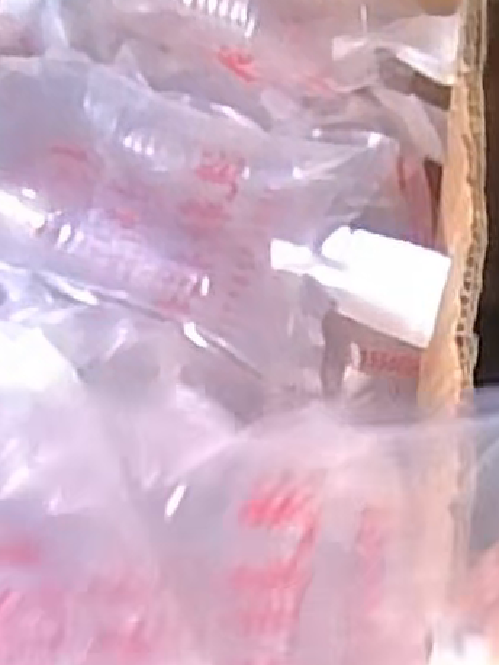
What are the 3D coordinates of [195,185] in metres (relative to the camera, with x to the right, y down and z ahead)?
(-0.017, -0.048, 0.365)

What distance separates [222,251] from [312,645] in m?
0.19

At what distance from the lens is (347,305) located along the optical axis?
1.129ft

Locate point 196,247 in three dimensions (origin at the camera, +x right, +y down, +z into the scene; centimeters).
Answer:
(-1.7, -2.8, 36.5)

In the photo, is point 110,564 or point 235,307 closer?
point 110,564

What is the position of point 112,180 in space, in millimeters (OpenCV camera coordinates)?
(-43, -49, 362)

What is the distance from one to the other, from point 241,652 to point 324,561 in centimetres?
2.1

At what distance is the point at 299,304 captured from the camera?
0.35 m

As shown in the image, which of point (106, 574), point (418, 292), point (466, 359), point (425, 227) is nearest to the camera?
point (106, 574)

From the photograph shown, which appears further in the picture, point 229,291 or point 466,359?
point 229,291

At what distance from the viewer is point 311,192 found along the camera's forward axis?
14.14 inches

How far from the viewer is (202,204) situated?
366 millimetres

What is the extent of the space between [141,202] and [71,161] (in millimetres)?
25

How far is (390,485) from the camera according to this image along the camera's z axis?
199 millimetres

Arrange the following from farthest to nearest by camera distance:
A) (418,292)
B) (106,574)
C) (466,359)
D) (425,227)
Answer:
(425,227)
(418,292)
(466,359)
(106,574)

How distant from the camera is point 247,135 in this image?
0.35 metres

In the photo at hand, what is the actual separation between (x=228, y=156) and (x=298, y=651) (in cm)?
20.3

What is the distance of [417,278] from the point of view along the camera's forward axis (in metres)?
0.34

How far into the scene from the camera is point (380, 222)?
37.6cm

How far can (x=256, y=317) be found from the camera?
0.35 m

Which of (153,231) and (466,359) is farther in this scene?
(153,231)

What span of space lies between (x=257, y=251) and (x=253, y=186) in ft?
0.07

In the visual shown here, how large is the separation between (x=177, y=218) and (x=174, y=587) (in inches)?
7.60
